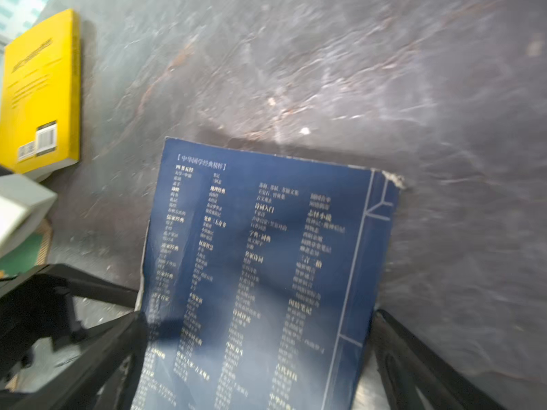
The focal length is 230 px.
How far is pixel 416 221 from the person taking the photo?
96 mm

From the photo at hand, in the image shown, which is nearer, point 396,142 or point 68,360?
point 396,142

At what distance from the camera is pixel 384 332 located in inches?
3.46

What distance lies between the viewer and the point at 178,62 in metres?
0.186

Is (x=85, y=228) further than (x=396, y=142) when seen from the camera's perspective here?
Yes

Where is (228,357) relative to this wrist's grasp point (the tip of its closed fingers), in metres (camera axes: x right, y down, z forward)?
(-0.016, 0.017, 0.009)

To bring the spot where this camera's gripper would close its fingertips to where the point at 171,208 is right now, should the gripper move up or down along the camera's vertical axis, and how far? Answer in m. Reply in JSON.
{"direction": "up", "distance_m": 0.046}

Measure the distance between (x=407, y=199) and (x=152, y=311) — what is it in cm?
13.4

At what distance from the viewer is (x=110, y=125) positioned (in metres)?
0.238

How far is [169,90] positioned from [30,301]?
17.3 centimetres

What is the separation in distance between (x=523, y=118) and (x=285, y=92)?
9.9 cm

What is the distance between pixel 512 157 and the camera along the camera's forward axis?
8.4cm

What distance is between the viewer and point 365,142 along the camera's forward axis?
10.9 cm

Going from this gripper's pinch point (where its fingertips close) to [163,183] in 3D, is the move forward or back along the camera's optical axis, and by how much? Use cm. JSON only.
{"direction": "forward", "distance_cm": 2.9}

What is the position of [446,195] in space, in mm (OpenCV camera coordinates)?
(66, -3, 93)

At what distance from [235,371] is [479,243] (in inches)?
4.27

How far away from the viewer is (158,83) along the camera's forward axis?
0.198 m

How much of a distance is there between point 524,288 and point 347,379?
0.065 meters

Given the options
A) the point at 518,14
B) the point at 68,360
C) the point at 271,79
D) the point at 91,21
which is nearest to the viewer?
the point at 518,14

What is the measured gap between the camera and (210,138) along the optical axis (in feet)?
0.526

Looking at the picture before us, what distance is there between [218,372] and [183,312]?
3.1 cm

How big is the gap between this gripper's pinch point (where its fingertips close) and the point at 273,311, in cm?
0.8

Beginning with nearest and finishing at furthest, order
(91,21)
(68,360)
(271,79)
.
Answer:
(271,79)
(68,360)
(91,21)

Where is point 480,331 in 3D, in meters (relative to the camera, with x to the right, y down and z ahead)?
(0.071, 0.041, 0.085)

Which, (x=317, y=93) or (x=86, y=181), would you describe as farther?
(x=86, y=181)

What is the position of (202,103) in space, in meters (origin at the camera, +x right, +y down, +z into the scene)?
(-0.054, -0.071, 0.167)

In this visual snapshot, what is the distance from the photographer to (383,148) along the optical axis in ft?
0.344
